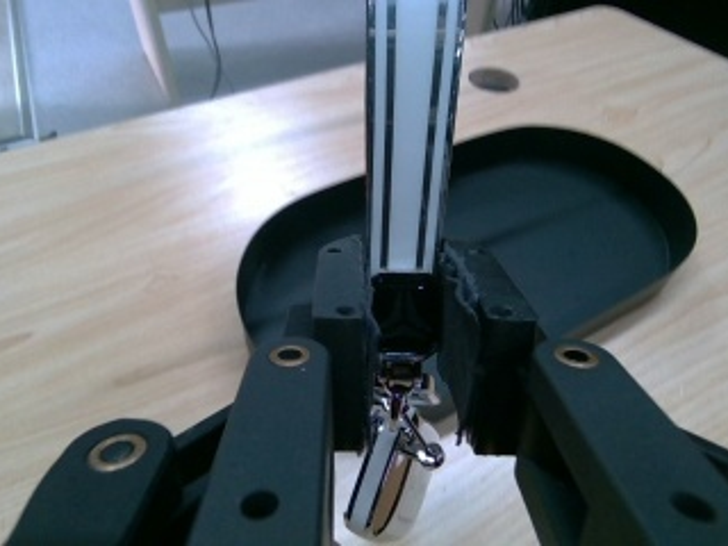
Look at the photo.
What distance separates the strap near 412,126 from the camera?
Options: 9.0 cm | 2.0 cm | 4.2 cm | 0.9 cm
9.0 cm

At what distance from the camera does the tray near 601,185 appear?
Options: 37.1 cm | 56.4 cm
37.1 cm

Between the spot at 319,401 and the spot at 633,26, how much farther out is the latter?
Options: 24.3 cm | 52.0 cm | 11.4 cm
52.0 cm

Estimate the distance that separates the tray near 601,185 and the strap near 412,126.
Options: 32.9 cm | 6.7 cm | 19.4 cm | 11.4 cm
32.9 cm

